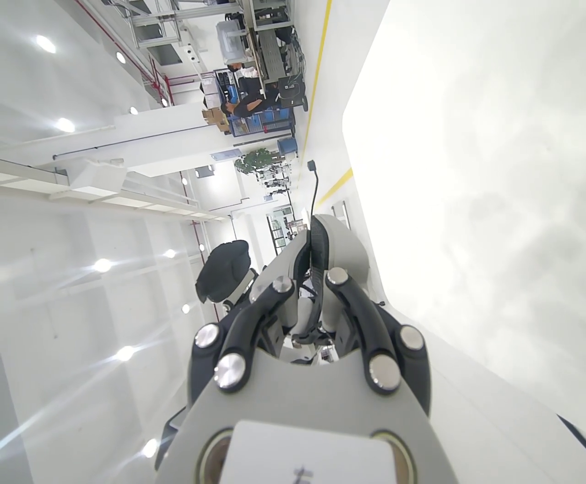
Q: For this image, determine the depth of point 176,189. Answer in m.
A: 6.54 m.
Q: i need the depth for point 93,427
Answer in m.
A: 3.26 m.
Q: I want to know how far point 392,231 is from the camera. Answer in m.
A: 0.49 m.
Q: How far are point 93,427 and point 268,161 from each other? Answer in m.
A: 6.08 m.
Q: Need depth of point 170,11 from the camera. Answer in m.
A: 3.04 m.
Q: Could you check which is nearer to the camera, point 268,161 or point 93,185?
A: Point 93,185.
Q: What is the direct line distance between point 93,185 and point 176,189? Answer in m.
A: 2.58 m.
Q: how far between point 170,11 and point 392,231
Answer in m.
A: 4.70 m.
